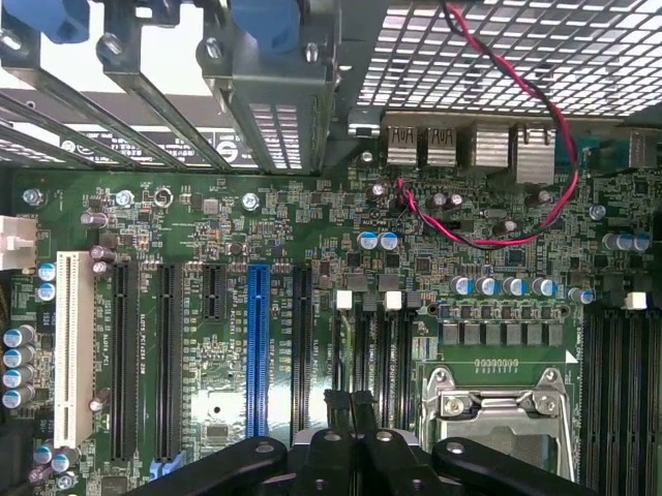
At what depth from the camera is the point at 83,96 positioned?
10.0 centimetres

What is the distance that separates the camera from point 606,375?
0.200 metres

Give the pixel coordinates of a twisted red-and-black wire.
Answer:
(487, 243)

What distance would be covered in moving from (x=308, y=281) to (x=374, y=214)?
0.045 meters

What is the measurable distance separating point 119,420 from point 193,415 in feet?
0.109

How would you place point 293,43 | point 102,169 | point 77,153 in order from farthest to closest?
point 102,169, point 77,153, point 293,43

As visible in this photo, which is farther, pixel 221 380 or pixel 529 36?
pixel 221 380

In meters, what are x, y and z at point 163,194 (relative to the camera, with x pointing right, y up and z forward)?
(-0.078, 0.027, 0.191)

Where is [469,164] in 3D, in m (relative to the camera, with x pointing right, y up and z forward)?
(0.060, 0.038, 0.176)

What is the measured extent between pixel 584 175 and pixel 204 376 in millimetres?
211

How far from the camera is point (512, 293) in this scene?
0.195 m

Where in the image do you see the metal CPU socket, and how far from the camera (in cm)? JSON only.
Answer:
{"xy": [497, 413], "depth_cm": 19.3}

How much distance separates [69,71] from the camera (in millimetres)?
88

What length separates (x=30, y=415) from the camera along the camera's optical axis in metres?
0.187

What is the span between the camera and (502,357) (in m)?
0.200

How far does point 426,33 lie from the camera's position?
103 mm

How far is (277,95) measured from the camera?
3.65 inches

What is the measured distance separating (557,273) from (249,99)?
0.175m

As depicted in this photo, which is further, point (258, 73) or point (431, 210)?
point (431, 210)
